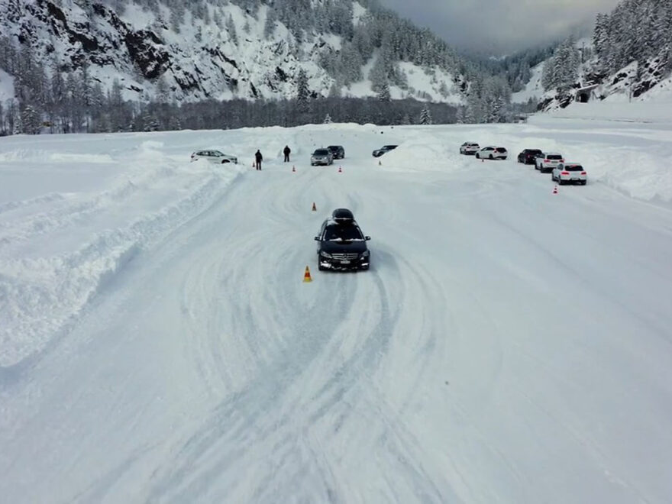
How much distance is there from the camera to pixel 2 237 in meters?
16.2

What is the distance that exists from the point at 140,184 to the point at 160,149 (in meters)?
32.3

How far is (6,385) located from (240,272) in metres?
7.13

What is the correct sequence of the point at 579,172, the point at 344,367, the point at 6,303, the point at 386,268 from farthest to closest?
the point at 579,172 > the point at 386,268 > the point at 6,303 > the point at 344,367

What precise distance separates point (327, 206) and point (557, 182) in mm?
17456

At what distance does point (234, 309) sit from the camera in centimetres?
1178

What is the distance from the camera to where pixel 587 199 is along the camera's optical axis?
87.6ft

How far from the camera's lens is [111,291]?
41.9 ft

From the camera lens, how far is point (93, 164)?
4289 centimetres

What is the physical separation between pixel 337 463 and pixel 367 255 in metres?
8.67

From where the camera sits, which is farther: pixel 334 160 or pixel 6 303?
pixel 334 160

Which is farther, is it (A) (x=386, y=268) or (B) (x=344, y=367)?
(A) (x=386, y=268)

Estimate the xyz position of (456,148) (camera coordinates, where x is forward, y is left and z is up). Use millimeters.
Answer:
(62247, -15284, 13121)

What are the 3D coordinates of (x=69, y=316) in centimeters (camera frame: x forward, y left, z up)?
(1084, 572, -139)

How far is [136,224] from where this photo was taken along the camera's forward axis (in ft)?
61.8

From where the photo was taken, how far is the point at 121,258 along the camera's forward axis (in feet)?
48.8

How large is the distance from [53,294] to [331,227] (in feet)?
25.8

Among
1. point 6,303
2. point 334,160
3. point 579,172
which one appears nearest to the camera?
point 6,303

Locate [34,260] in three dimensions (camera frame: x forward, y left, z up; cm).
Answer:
(1328, 791, -21)

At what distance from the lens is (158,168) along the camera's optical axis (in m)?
33.2

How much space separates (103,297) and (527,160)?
41.0 meters

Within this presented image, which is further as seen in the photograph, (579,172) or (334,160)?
(334,160)

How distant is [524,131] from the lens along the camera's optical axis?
74.3 metres
